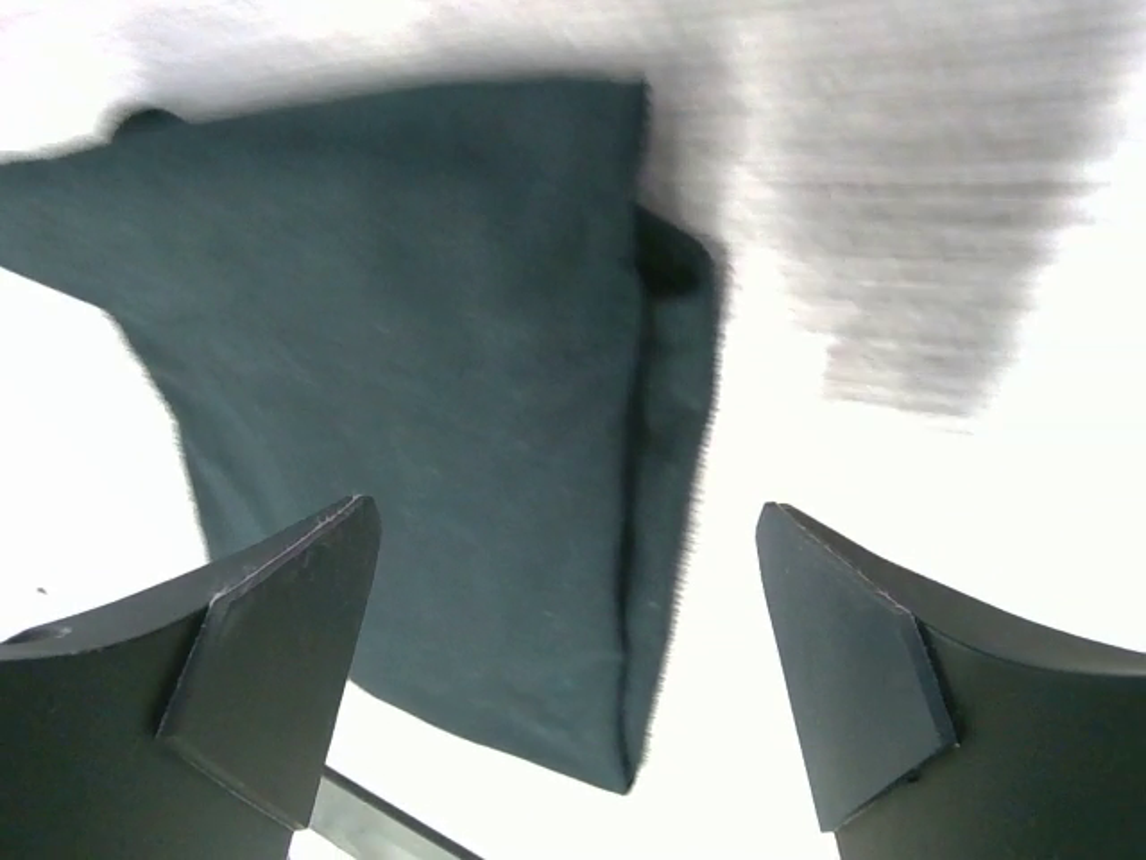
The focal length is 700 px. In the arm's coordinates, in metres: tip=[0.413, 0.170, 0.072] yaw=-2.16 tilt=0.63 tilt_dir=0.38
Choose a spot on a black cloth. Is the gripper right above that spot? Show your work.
Black cloth: at (412, 300)
Going straight down, the gripper lands at: (658, 418)
Error right in the picture ~ -0.065 m
Error up in the picture ~ 0.027 m
Picture right, in the arm's axes = (cos(yaw), sin(yaw)) = (cos(-2.16), sin(-2.16)) = (-0.556, -0.831)
Picture up, in the arm's axes = (-sin(yaw), cos(yaw)) = (0.831, -0.556)
Move = error right * picture right + error up * picture up = -0.065 * (-0.556, -0.831) + 0.027 * (0.831, -0.556) = (0.059, 0.039) m
Goal = tip + move = (0.413, 0.170) + (0.059, 0.039) = (0.472, 0.209) m
Distance to move = sqrt(0.059**2 + 0.039**2) = 0.071 m
Lined up (within 0.02 m)? 0.071 >= 0.02, so no
